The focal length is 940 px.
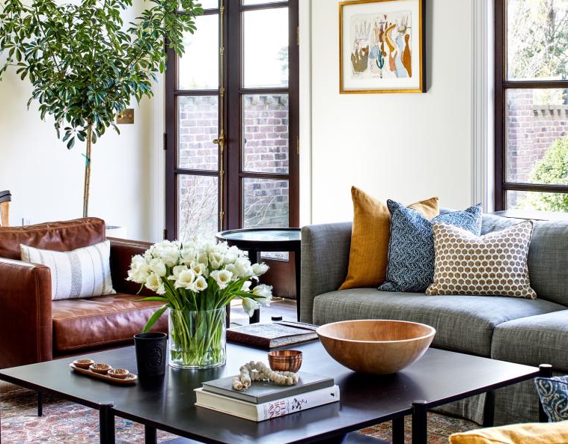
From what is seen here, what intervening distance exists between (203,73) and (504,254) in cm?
356

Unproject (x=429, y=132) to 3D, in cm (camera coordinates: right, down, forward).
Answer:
(89, -54, 576)

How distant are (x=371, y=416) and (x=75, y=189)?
4.88 m

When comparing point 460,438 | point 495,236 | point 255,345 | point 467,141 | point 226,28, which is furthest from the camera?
point 226,28

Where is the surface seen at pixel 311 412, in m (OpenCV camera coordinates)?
(0.07, 0.50, 2.49)

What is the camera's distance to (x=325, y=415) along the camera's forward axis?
8.05 ft

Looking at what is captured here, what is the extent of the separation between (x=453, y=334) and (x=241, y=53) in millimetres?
3541

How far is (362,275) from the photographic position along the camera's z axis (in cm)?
446

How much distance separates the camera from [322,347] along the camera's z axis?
3.22 m

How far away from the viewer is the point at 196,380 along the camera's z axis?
9.18 ft

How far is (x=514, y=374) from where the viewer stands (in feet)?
9.27

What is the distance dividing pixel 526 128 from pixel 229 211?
241 centimetres

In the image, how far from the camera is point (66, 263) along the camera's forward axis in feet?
14.9

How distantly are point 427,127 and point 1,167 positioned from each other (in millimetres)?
2896

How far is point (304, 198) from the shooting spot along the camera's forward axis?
642cm

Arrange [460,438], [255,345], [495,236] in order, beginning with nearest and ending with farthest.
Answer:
[460,438] < [255,345] < [495,236]

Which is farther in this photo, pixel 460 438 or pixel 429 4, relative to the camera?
pixel 429 4

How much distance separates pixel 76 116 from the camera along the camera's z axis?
6151 millimetres

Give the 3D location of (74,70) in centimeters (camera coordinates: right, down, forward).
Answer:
(-138, -99, 619)

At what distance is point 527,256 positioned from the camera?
14.0 ft

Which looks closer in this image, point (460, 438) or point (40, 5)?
point (460, 438)

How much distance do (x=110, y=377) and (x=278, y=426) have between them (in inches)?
25.5

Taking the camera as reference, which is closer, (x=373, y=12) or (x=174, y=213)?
(x=373, y=12)
